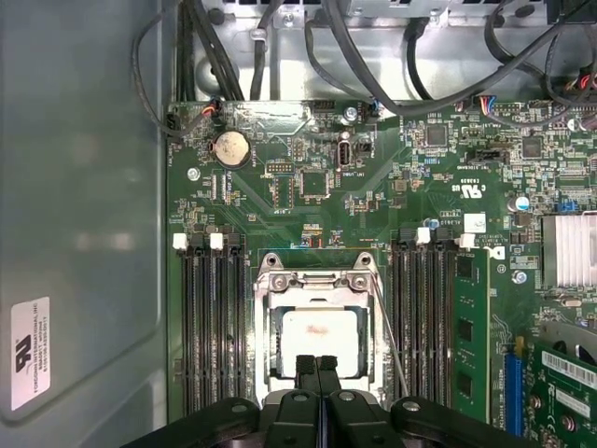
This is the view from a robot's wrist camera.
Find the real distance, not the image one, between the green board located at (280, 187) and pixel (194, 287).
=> 3.1 in
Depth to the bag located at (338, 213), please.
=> Not visible
